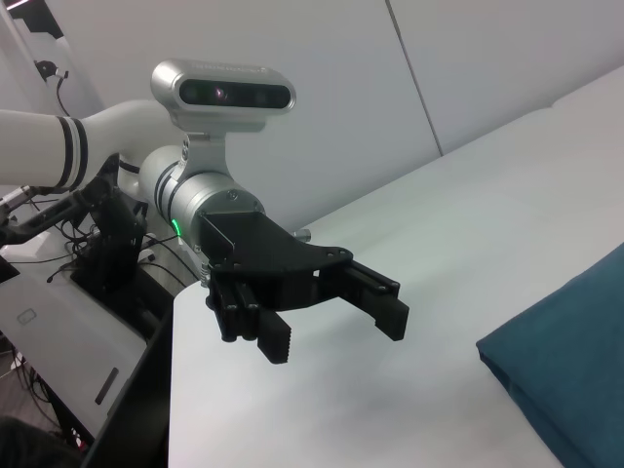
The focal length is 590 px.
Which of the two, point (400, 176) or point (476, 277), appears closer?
point (476, 277)

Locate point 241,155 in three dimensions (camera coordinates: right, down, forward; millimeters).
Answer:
(-107, -114, 833)

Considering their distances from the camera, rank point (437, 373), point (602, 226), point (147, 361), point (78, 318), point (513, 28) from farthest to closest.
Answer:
point (78, 318) > point (513, 28) > point (147, 361) > point (602, 226) > point (437, 373)

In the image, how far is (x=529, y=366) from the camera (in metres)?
0.392

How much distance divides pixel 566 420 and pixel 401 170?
0.582 m

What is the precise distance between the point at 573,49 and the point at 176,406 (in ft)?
2.418

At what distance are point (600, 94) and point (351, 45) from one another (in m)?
0.341

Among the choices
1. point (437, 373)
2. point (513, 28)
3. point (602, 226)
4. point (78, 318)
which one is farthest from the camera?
point (78, 318)

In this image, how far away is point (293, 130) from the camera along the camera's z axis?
0.836m

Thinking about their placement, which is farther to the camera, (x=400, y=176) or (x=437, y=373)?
(x=400, y=176)

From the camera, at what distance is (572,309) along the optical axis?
0.423 meters

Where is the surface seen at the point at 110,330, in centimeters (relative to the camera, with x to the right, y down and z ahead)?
(-67.5, 30.6, 194.2)

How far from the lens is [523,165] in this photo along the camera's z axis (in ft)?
2.316

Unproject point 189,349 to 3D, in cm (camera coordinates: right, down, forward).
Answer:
(-14.2, 12.6, 66.0)

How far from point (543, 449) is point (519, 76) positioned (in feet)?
2.160

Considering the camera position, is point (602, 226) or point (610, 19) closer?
point (602, 226)

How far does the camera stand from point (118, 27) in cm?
74.9

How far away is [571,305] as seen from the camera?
42.7 cm

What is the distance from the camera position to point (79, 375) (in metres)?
1.876

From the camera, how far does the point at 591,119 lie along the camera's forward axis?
2.418 feet

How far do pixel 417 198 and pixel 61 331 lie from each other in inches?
57.63

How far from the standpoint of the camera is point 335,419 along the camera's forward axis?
1.460 ft

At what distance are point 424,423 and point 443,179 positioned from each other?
0.441 m
